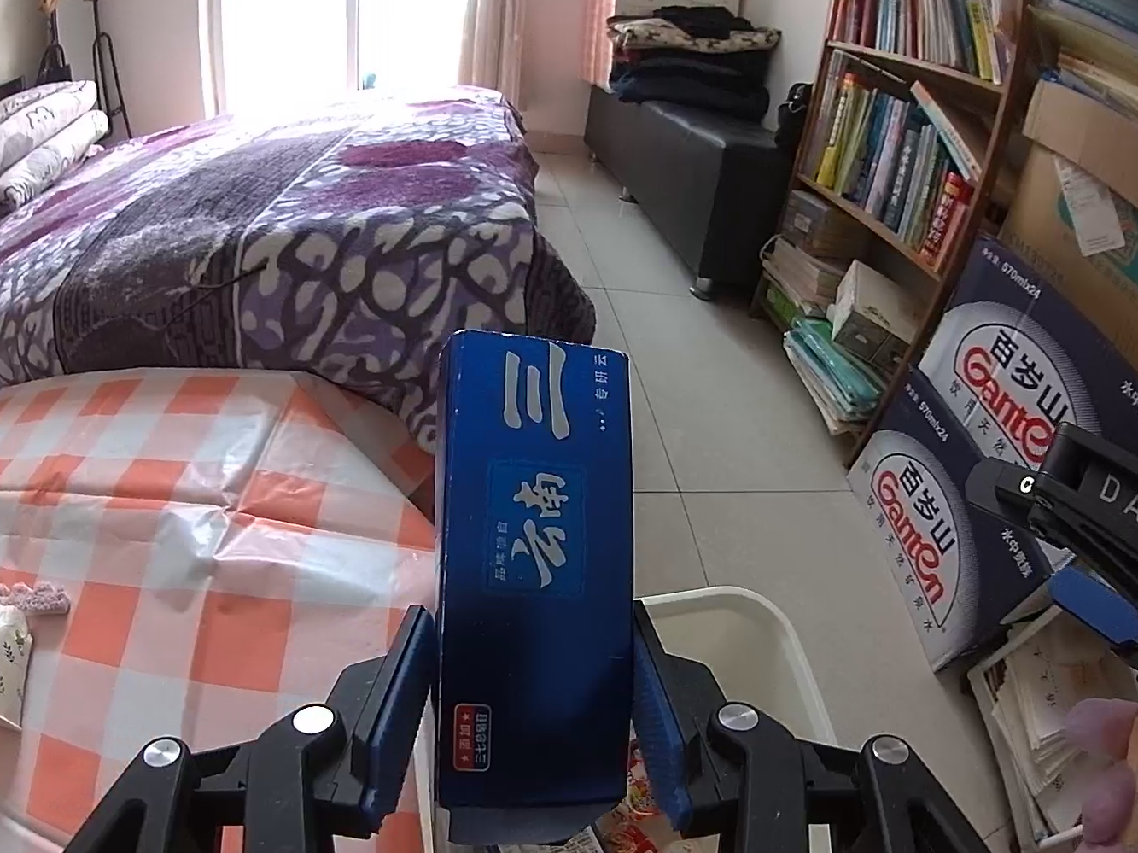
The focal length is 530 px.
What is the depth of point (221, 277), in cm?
41.0
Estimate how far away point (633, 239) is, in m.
1.33
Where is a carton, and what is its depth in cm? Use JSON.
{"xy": [960, 566], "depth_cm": 49.7}
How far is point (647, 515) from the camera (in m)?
0.68
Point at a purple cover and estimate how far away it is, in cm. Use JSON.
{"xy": [334, 242], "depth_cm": 41.7}
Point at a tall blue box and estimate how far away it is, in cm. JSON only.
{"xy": [533, 454], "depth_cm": 10.8}
